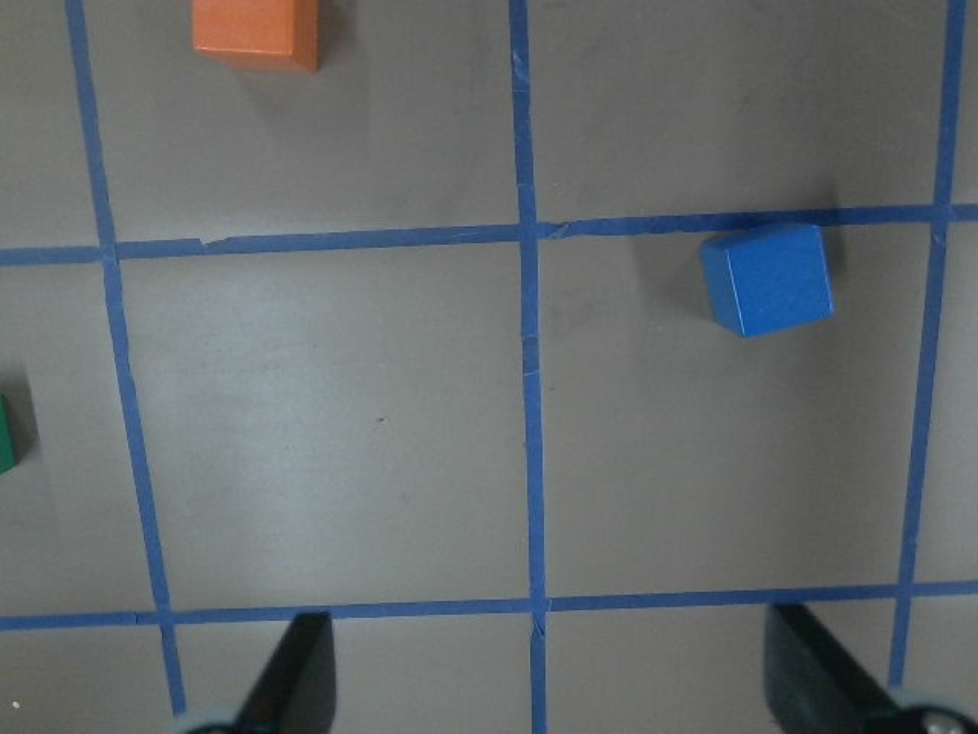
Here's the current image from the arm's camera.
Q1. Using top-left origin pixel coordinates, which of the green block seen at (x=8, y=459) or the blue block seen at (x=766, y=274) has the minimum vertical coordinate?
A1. The blue block

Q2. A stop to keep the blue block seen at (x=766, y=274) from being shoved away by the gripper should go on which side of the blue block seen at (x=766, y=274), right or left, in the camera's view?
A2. Right

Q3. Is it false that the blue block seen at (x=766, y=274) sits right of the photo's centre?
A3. No

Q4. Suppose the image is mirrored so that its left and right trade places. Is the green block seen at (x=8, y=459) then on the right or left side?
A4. Right

